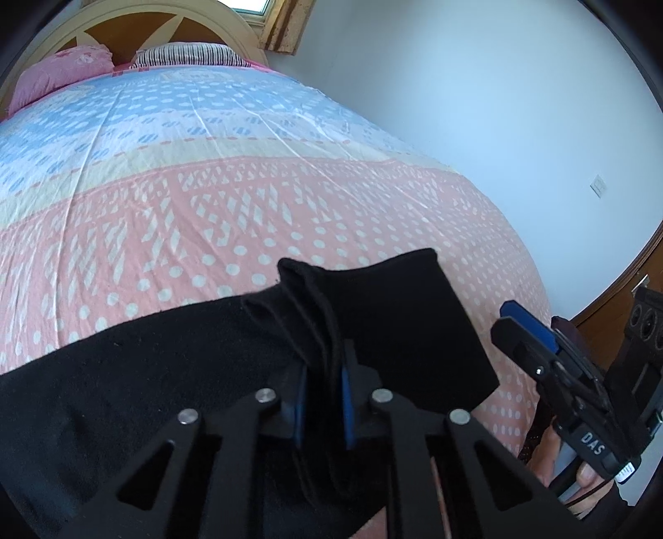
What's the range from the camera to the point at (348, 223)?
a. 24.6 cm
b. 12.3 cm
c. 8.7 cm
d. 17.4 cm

a

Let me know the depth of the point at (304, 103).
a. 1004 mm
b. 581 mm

b

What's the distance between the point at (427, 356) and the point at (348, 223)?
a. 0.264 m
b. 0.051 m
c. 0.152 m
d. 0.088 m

c

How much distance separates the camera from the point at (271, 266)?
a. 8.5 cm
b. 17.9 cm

b

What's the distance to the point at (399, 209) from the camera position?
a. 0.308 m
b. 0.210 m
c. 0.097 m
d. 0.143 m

a

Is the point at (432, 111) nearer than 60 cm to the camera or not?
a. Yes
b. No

b

